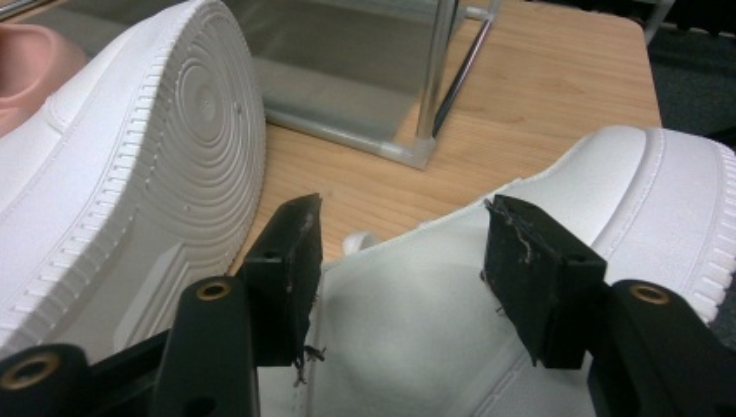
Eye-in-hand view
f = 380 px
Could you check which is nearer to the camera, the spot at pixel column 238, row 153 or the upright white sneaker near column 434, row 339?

The upright white sneaker near column 434, row 339

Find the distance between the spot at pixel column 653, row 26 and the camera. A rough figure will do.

131 cm

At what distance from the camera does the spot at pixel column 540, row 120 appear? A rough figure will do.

31 cm

